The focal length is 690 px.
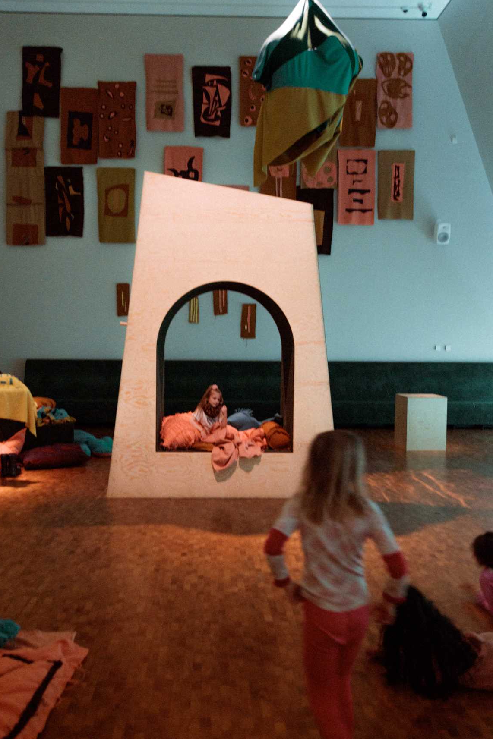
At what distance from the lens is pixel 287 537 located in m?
2.10

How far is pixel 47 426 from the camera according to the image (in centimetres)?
740

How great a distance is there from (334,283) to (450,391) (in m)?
2.29

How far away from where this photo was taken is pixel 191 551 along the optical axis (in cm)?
428

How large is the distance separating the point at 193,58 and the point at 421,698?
9317 millimetres

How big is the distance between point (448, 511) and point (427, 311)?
5.44 m

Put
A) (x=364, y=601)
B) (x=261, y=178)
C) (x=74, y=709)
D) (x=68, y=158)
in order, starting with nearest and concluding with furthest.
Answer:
(x=364, y=601)
(x=74, y=709)
(x=261, y=178)
(x=68, y=158)

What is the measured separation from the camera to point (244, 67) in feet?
32.4

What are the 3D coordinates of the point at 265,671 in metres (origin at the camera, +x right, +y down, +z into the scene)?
(0.08, 1.24, 2.81)

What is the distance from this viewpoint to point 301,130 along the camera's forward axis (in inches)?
185

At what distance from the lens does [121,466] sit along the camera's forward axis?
5.50 m

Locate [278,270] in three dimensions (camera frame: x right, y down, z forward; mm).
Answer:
(256, -791, 5600)

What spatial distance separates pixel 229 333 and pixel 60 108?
3.95m

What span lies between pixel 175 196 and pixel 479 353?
6.41 meters

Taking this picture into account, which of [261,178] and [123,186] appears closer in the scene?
[261,178]

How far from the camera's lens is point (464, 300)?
1038 centimetres

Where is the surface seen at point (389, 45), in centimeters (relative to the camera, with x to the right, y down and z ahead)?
(202, -460, 1006)

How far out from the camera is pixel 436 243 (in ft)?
33.7

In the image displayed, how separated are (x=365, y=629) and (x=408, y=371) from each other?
8395 millimetres

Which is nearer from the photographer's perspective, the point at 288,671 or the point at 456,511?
the point at 288,671

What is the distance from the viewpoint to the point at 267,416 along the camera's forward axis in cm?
938

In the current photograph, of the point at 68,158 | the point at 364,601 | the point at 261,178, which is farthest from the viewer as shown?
the point at 68,158

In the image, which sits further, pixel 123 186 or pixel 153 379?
pixel 123 186
